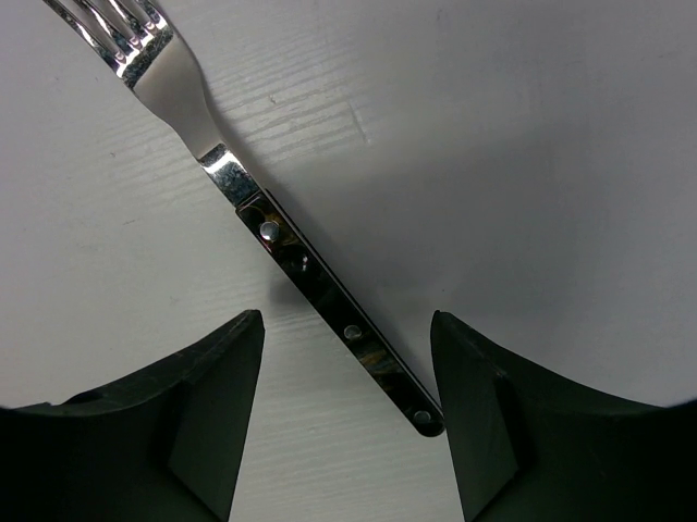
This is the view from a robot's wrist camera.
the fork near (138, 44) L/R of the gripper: left
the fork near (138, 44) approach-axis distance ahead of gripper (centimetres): 5
